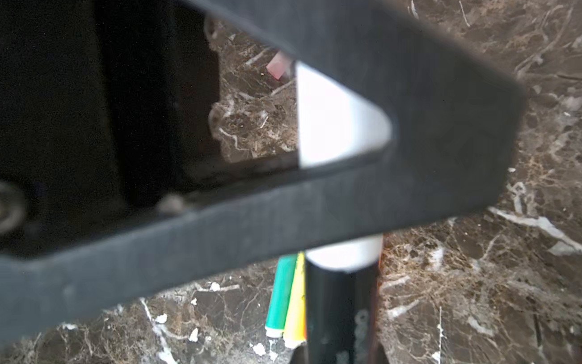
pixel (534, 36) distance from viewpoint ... 21 cm
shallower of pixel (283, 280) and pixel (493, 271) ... pixel (493, 271)
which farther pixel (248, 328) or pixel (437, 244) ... pixel (248, 328)
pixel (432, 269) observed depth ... 19 cm
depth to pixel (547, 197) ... 17 cm
